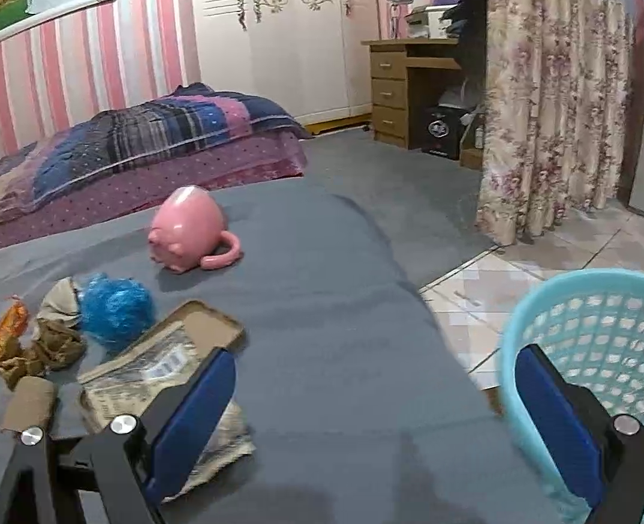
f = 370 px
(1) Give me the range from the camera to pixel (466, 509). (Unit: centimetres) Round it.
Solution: 15 cm
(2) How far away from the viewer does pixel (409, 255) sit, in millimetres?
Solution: 1252 mm
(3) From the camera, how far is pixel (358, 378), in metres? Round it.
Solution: 0.24 m
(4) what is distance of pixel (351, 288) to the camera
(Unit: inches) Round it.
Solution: 13 in
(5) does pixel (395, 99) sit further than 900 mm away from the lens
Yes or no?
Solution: Yes
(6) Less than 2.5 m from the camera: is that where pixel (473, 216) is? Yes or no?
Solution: Yes
